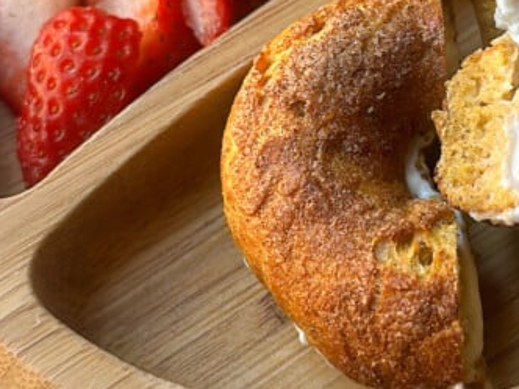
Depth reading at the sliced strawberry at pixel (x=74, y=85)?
From the look of it, the sliced strawberry at pixel (x=74, y=85) is 17.1 inches from the camera.

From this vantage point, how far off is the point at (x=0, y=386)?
From the look of it, the point at (x=0, y=386) is 15.8 inches from the camera.

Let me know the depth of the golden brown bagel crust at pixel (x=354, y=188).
The z-distance from the camera to the golden brown bagel crust at pixel (x=354, y=188) is 15.9 inches.

